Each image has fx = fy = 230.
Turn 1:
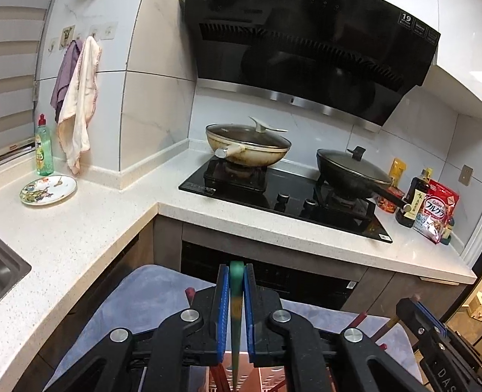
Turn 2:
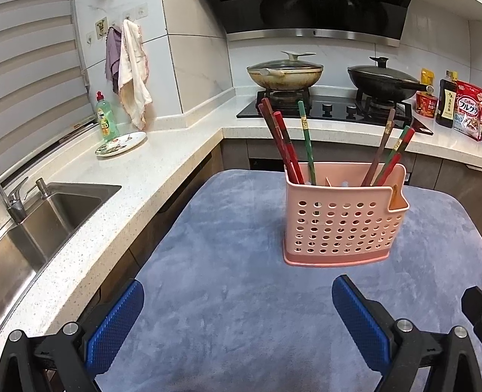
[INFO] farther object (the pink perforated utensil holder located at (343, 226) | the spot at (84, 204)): spot at (84, 204)
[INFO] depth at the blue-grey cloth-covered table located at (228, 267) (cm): 35.5
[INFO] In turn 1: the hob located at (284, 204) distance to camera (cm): 76.0
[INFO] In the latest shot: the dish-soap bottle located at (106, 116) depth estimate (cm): 81.6
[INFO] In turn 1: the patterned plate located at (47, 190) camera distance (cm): 53.4
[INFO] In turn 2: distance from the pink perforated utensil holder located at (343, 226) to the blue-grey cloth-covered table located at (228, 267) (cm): 18.6
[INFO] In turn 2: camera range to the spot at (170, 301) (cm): 30.7
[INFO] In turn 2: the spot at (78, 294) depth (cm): 26.6
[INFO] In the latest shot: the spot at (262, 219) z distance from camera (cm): 44.3
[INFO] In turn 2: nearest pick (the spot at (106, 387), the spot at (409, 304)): spot at (106, 387)
